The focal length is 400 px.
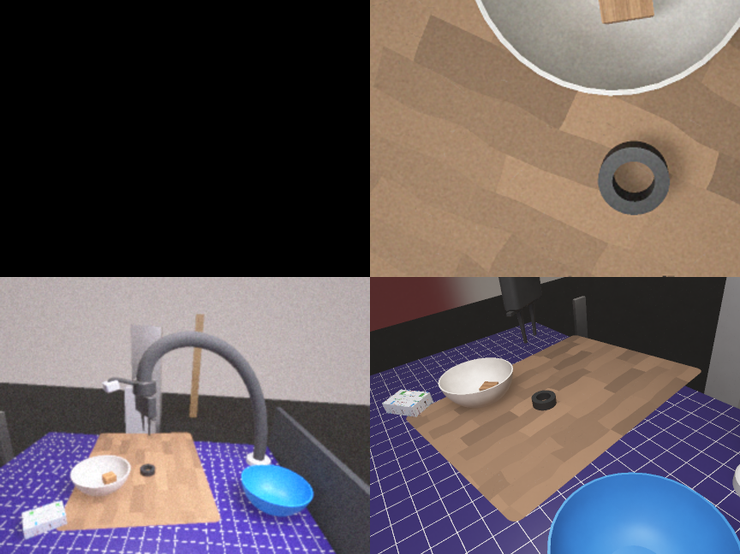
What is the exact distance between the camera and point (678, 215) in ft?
1.03

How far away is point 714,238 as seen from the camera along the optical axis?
31.3cm

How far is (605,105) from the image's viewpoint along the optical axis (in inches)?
12.02

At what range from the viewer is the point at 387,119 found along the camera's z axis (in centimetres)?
34.7

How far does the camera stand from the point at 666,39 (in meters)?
0.26

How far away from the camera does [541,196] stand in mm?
335

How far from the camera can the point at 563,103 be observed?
12.28 inches
